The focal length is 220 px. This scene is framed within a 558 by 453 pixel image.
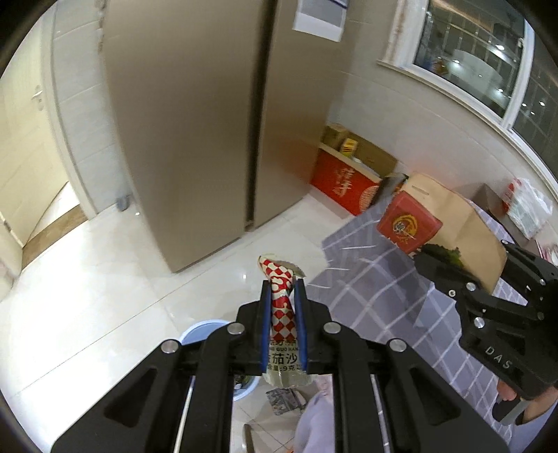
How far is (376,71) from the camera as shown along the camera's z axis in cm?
89.8

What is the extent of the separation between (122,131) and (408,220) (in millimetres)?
575

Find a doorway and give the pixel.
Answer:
(45, 195)

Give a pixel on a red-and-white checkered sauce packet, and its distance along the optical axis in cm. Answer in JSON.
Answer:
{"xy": [281, 307], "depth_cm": 10.2}

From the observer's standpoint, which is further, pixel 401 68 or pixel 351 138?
pixel 351 138

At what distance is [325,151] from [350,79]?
529 millimetres

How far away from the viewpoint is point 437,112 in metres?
0.777

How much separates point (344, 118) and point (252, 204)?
86.7 cm

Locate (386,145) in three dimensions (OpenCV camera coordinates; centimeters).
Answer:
(65.2, -53.8, 112.6)

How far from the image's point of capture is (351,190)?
1231 mm

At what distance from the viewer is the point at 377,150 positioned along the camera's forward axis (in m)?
1.170

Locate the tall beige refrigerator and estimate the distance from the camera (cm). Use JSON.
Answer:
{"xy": [195, 122], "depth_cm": 50.9}

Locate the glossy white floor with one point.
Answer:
[87,296]

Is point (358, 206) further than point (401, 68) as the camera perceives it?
Yes

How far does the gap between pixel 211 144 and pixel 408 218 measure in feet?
2.045

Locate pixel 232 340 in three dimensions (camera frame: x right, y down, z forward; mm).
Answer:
(-17, 39, 69)

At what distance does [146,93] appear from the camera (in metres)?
0.351

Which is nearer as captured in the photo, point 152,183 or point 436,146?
point 152,183

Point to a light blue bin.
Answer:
(206,333)

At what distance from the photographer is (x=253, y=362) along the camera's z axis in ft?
0.204

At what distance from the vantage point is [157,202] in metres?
0.589

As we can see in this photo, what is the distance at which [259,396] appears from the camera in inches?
24.13
